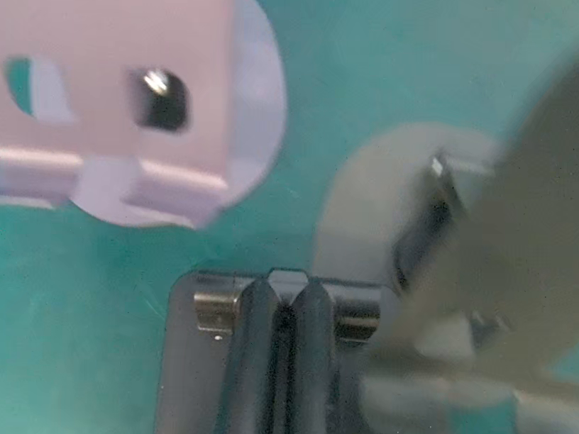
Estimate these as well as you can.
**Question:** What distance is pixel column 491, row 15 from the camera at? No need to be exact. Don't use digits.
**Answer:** Eighteen centimetres.

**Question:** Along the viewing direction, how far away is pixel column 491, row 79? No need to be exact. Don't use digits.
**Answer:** Eighteen centimetres.

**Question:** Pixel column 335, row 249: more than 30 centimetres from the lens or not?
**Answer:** No.

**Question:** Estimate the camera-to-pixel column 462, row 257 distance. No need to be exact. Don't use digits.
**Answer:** Eight centimetres.

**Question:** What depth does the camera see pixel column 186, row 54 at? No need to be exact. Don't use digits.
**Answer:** Ten centimetres.

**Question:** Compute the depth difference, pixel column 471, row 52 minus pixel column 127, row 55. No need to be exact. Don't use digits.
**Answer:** Eight centimetres.

